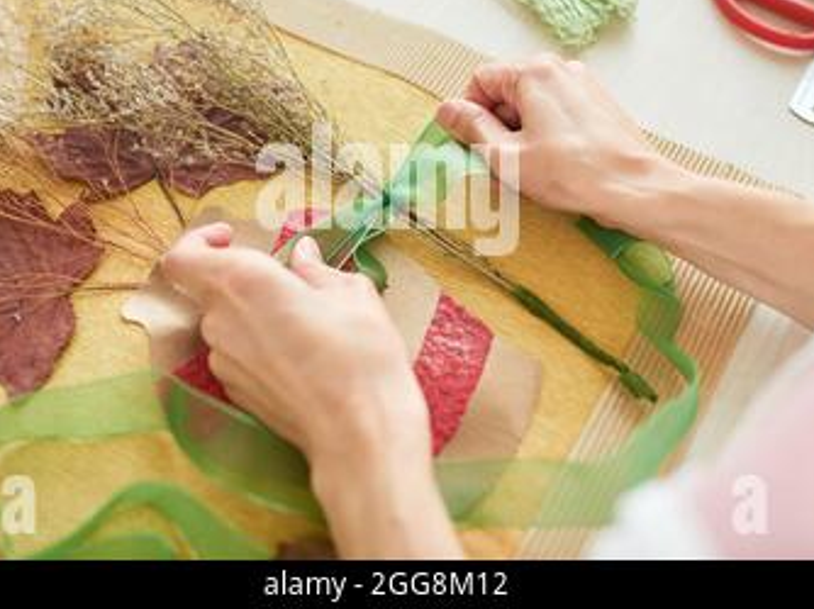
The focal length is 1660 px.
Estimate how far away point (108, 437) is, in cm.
82.5
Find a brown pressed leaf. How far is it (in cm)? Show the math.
Position in the image: (140, 149)
Edges: (35, 137), (266, 174)
Span in pixels = √((266 − 35)² + (174 − 137)²) = 234 px
Real span ≈ 13.0 cm
Depth = focal length × real span / span in pixels = 1660 × 13.0 / 234 = 92.2 cm
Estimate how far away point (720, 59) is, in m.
0.99
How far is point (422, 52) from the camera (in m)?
0.98
